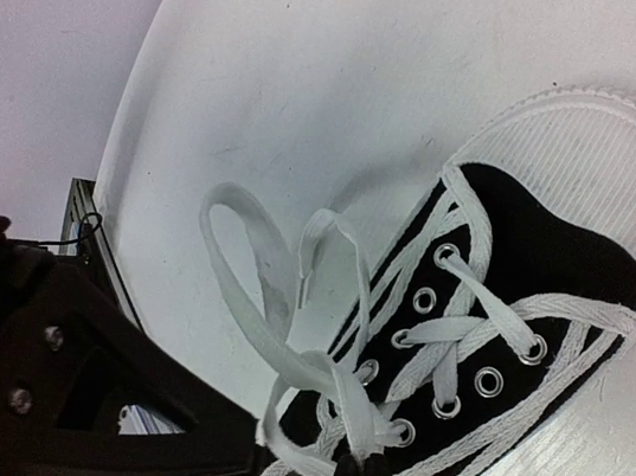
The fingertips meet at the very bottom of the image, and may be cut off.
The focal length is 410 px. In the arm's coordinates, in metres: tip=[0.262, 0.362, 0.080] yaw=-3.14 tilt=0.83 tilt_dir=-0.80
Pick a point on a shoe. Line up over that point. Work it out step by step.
Shoe: at (540, 256)
Spot straight below the gripper: (413, 445)
Gap right in the image ≈ 0.032 m
Gap up in the image ≈ 0.055 m
Image right, in the arm's axes = (cos(yaw), sin(yaw)) = (cos(-3.14), sin(-3.14)) = (-1.000, -0.002)
Image up, in the arm's axes = (-sin(yaw), cos(yaw)) = (0.002, -1.000)
Move = gap right × image right + gap up × image up = 0.032 × (-1.000, -0.002) + 0.055 × (0.002, -1.000) = (-0.032, -0.055) m
Goal = tip + move = (0.262, 0.362) + (-0.032, -0.055) = (0.230, 0.307) m
Length of the move = √((-0.032)² + (-0.055)²) = 0.064 m
Lined up before the move (within 0.02 m)? 0.064 ≥ 0.02, so no
